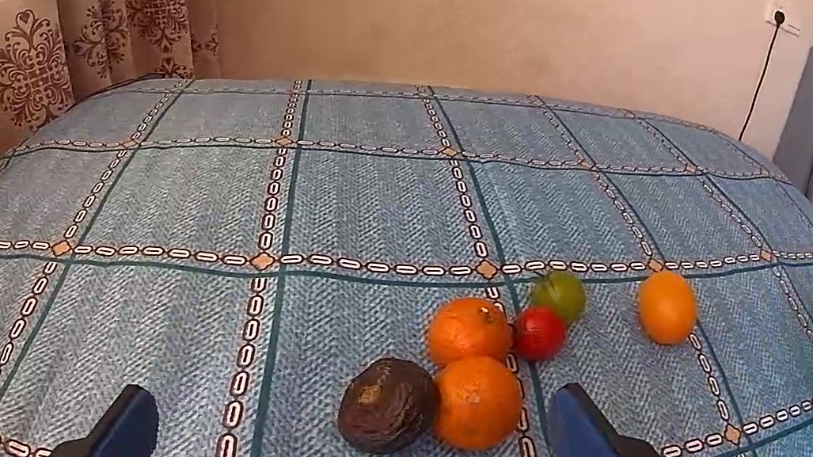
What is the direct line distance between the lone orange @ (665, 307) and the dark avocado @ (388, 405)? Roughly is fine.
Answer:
~165 mm.
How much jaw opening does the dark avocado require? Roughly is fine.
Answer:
~42 mm.
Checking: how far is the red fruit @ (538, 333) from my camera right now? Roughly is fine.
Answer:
~218 mm.
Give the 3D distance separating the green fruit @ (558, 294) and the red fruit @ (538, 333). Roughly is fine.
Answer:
~27 mm.
